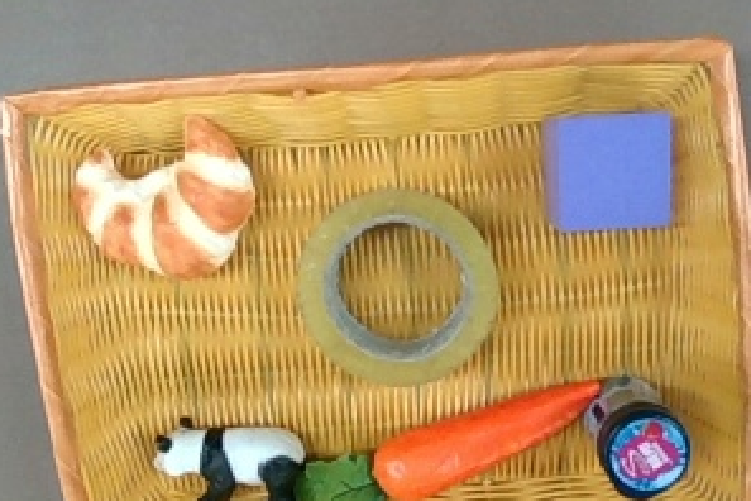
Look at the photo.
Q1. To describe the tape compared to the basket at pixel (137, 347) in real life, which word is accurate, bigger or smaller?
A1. Smaller

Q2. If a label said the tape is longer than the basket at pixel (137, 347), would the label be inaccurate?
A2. Yes

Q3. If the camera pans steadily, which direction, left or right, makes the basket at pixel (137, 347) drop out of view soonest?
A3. Right

